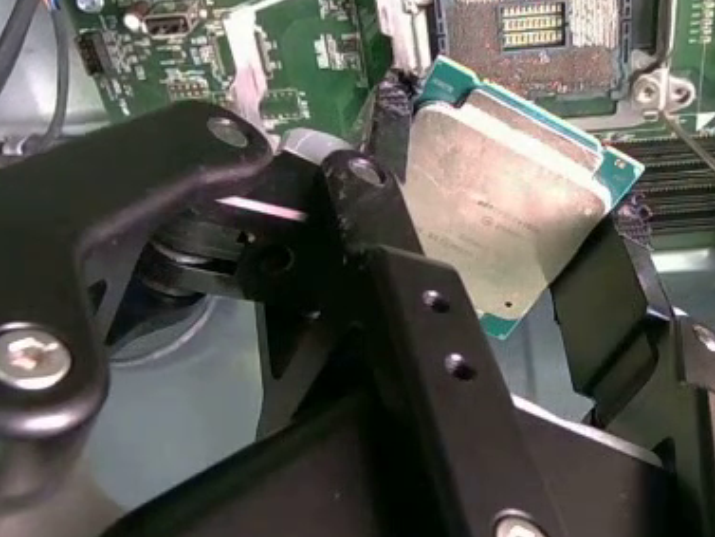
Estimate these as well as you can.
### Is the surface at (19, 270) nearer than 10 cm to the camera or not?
Yep

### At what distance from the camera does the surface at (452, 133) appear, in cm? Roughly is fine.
13 cm

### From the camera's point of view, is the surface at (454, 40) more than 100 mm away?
Yep

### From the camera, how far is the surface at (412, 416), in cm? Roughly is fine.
7 cm

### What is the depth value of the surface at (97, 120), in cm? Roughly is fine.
28 cm

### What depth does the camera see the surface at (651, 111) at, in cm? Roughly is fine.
23 cm

